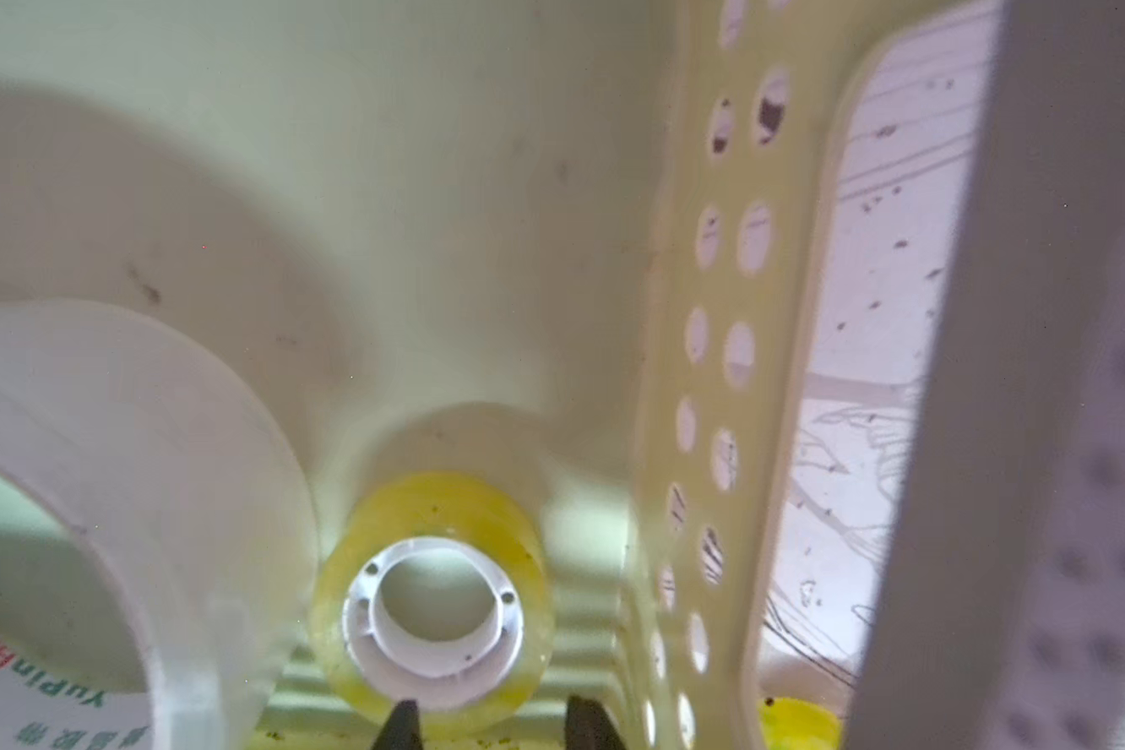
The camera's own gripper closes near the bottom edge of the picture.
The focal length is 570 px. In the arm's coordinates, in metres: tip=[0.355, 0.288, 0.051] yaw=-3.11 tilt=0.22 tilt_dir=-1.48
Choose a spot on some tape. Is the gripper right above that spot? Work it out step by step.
Tape: pixel (431, 610)
Going straight down, the gripper lands at: (502, 636)
Gap right in the image ~ -0.017 m
Gap up in the image ~ -0.002 m
Image right, in the arm's axes = (cos(yaw), sin(yaw)) = (cos(-3.11), sin(-3.11)) = (-1.000, -0.032)
Image up, in the arm's axes = (-sin(yaw), cos(yaw)) = (0.032, -1.000)
Move = gap right * image right + gap up * image up = -0.017 * (-1.000, -0.032) + (-0.002) * (0.032, -1.000) = (0.017, 0.003) m
Goal = tip + move = (0.355, 0.288) + (0.017, 0.003) = (0.372, 0.291) m
Distance to move = sqrt(0.017**2 + 0.003**2) = 0.017 m
Lined up (within 0.02 m)? 0.017 < 0.02, so yes
